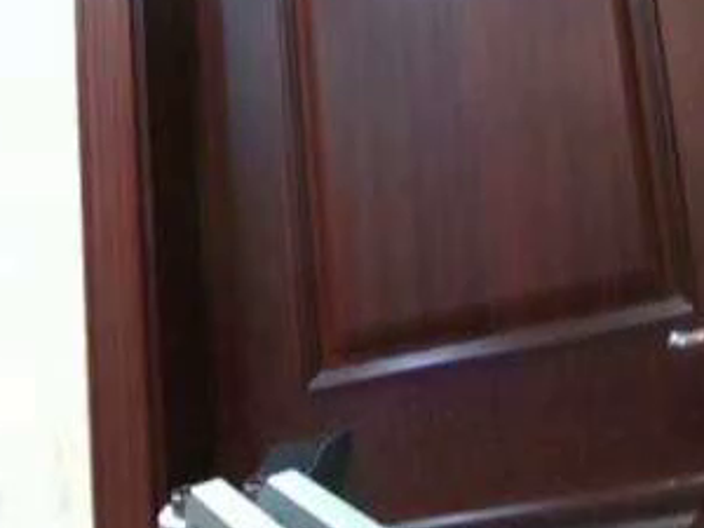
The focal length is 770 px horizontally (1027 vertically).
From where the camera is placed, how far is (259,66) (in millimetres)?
1003

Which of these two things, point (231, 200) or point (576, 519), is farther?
point (231, 200)

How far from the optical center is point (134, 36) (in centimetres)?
94.7

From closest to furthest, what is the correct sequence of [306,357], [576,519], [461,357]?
[576,519] → [461,357] → [306,357]

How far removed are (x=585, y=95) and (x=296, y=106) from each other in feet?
1.180

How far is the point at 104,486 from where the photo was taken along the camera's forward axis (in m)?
0.894

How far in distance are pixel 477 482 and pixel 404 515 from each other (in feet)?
0.293

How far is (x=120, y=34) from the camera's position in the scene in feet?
3.104

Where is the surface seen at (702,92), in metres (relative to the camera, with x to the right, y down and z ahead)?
(0.386, -0.141, 0.786)

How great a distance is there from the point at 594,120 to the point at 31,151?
67.3 centimetres

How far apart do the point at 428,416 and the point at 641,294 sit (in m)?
0.263

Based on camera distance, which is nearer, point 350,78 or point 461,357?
point 461,357

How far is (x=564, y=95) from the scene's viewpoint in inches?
33.52

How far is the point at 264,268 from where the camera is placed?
0.977 metres

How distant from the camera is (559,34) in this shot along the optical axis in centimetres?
85.9

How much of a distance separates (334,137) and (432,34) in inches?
6.07

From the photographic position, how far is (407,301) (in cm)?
90.6

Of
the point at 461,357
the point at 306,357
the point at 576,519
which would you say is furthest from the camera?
the point at 306,357

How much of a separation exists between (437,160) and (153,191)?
32.7cm

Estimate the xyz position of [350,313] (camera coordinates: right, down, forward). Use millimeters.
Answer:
(2, 43, 930)

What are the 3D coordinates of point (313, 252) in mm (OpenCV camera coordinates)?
(-43, -12, 955)

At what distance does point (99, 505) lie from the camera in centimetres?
89.4
